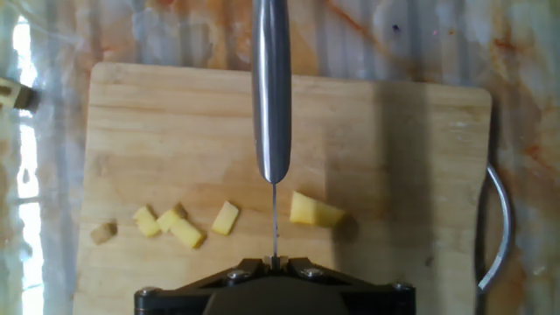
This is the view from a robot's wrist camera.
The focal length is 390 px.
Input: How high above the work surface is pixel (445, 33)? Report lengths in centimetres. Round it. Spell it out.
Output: zero centimetres
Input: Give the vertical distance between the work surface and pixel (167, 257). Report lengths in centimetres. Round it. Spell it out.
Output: two centimetres
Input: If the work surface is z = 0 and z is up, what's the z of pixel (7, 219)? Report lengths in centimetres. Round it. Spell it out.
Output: zero centimetres
